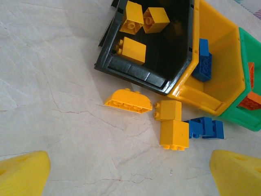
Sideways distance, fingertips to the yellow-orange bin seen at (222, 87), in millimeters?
Right: 176 mm.

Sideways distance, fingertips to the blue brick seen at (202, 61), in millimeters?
Right: 152 mm.

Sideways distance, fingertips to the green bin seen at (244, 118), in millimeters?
Right: 226 mm.

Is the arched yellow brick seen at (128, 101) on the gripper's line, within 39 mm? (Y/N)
Y.

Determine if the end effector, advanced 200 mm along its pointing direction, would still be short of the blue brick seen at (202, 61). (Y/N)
Y.

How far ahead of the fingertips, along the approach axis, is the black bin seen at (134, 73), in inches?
6.0 in.

